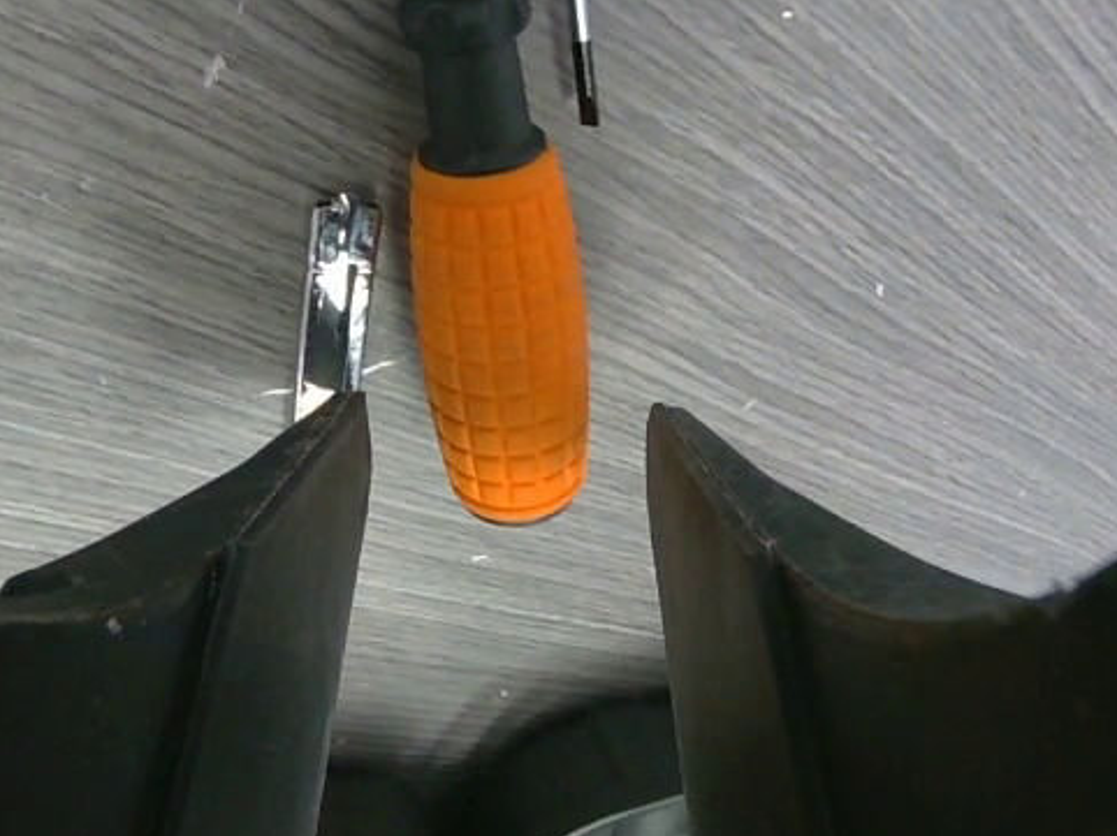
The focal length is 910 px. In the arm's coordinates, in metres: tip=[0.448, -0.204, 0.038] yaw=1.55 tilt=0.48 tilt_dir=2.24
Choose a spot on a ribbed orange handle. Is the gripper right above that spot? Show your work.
Ribbed orange handle: pixel (499, 276)
Where the gripper would land: (504, 417)
Offset right in the picture ≈ -0.003 m
Offset up in the picture ≈ 0.031 m
Picture right, in the arm's axes = (cos(yaw), sin(yaw)) = (cos(1.55), sin(1.55)) = (0.021, 1.000)
Picture up, in the arm's axes = (-sin(yaw), cos(yaw)) = (-1.000, 0.021)
Move = offset right × picture right + offset up × picture up = -0.003 × (0.021, 1.000) + 0.031 × (-1.000, 0.021) = (-0.031, -0.002) m
New position = tip + move = (0.448, -0.204) + (-0.031, -0.002) = (0.417, -0.206) m
Distance to move = √((-0.031)² + (-0.002)²) = 0.031 m
Lined up (within 0.02 m)? 0.031 ≥ 0.02, so no
